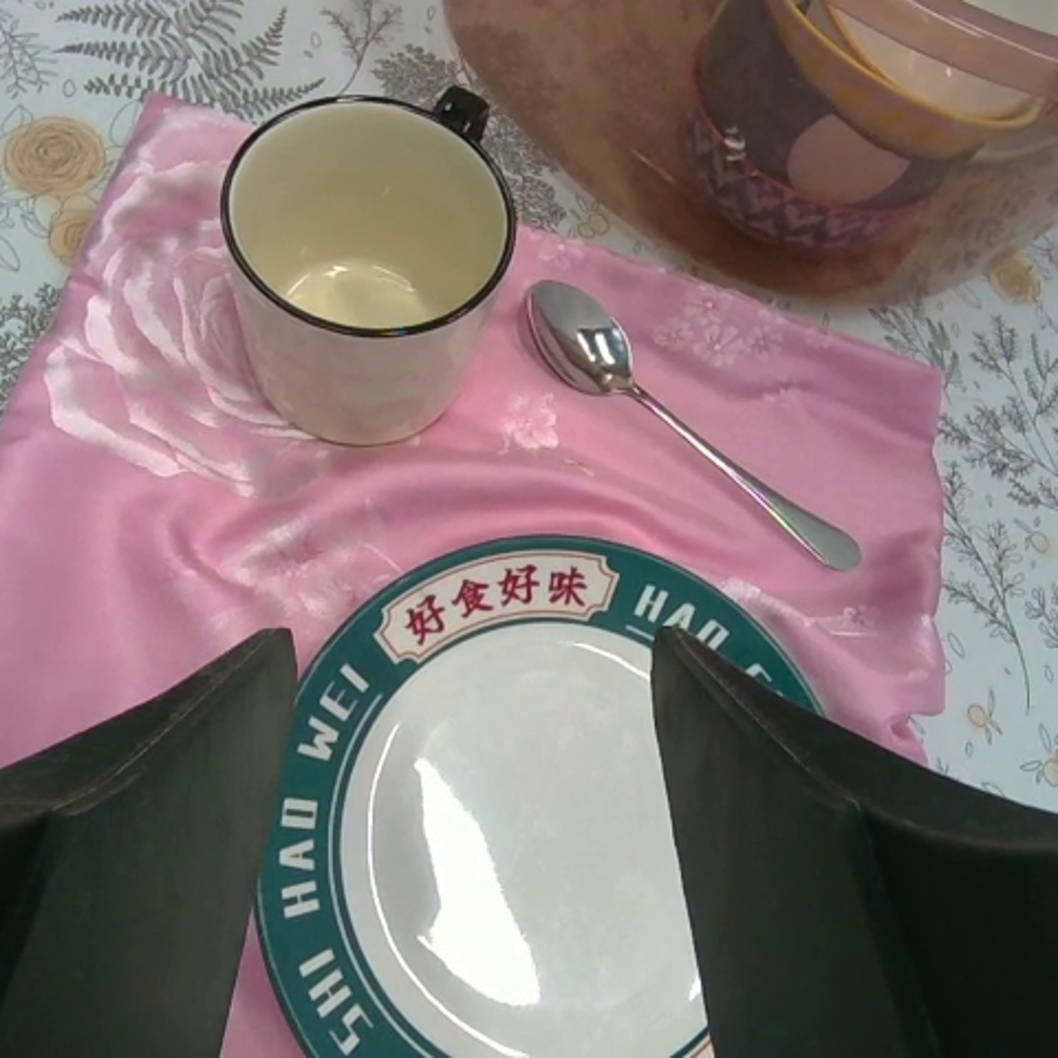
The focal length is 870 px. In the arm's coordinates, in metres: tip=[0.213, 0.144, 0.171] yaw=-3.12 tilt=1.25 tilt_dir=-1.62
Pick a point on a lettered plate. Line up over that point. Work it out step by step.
Lettered plate: pixel (470, 893)
Going straight down, the gripper lands at: (387, 756)
Gap right in the picture: about 0.029 m
Gap up in the picture: about -0.042 m
Picture right, in the arm's axes = (cos(yaw), sin(yaw)) = (cos(-3.12), sin(-3.12)) = (-1.000, -0.022)
Picture up, in the arm's axes = (-sin(yaw), cos(yaw)) = (0.022, -1.000)
Move = gap right * picture right + gap up * picture up = 0.029 * (-1.000, -0.022) + (-0.042) * (0.022, -1.000) = (-0.030, 0.041) m
Target = tip + move = (0.213, 0.144) + (-0.030, 0.041) = (0.183, 0.185) m
Length of the move = sqrt((-0.030)^2 + 0.041^2) = 0.051 m
Lined up already (within 0.02 m)? 0.051 >= 0.02, so no
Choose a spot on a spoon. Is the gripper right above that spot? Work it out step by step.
Spoon: pixel (583, 342)
Going straight down, the gripper lands at: (387, 756)
Gap right in the picture: about 0.070 m
Gap up in the picture: about 0.160 m
Picture right, in the arm's axes = (cos(yaw), sin(yaw)) = (cos(-3.12), sin(-3.12)) = (-1.000, -0.022)
Picture up, in the arm's axes = (-sin(yaw), cos(yaw)) = (0.022, -1.000)
Move = gap right * picture right + gap up * picture up = 0.070 * (-1.000, -0.022) + 0.160 * (0.022, -1.000) = (-0.066, -0.162) m
Target = tip + move = (0.213, 0.144) + (-0.066, -0.162) = (0.147, -0.018) m
Length of the move = sqrt((-0.066)^2 + (-0.162)^2) = 0.175 m
Lined up (within 0.02 m)? 0.175 >= 0.02, so no
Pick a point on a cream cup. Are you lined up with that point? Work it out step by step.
Cream cup: pixel (369, 208)
Going straight down, the gripper lands at: (387, 756)
Gap right in the picture: about -0.017 m
Gap up in the picture: about 0.186 m
Picture right, in the arm's axes = (cos(yaw), sin(yaw)) = (cos(-3.12), sin(-3.12)) = (-1.000, -0.022)
Picture up, in the arm's axes = (-sin(yaw), cos(yaw)) = (0.022, -1.000)
Move = gap right * picture right + gap up * picture up = -0.017 * (-1.000, -0.022) + 0.186 * (0.022, -1.000) = (0.021, -0.186) m
Target = tip + move = (0.213, 0.144) + (0.021, -0.186) = (0.234, -0.042) m
Length of the move = sqrt(0.021^2 + (-0.186)^2) = 0.187 m
Lined up (within 0.02 m)? 0.187 >= 0.02, so no
